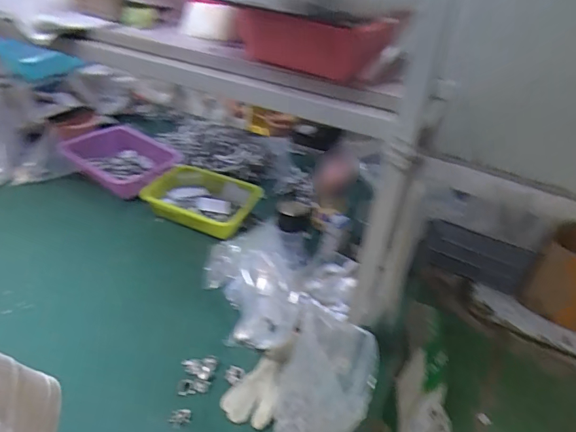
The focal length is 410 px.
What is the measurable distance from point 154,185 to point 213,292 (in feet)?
1.346

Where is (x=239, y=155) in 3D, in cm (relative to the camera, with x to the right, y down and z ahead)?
(-14.2, -17.6, 120.1)

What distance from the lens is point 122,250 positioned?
1.044 m

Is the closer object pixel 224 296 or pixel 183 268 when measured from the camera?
pixel 224 296

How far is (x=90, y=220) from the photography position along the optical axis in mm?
1083

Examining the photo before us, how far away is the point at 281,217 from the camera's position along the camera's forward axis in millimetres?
829

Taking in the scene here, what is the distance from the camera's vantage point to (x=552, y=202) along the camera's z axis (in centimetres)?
176.8

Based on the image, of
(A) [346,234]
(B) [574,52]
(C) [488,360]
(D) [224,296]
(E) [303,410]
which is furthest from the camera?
(C) [488,360]

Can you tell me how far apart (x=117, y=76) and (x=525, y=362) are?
1.885 m

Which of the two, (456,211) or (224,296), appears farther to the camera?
(456,211)

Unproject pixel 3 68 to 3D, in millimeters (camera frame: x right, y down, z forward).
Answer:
(-847, -440, 1227)

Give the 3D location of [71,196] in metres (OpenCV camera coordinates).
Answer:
(-0.584, -0.052, 1.112)

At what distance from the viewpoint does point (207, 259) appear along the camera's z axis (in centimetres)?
97.6

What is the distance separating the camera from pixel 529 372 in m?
1.638

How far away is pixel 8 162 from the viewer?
44.31 inches

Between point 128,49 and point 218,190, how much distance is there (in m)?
0.503

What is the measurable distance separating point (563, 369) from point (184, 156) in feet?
5.442

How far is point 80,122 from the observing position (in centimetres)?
120.6

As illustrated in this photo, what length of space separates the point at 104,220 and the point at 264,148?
0.511 meters

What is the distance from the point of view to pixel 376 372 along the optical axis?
0.476 m

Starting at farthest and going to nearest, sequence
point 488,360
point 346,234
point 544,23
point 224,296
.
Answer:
point 488,360
point 544,23
point 346,234
point 224,296

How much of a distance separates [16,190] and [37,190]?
5.1cm

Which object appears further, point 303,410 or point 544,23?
point 544,23
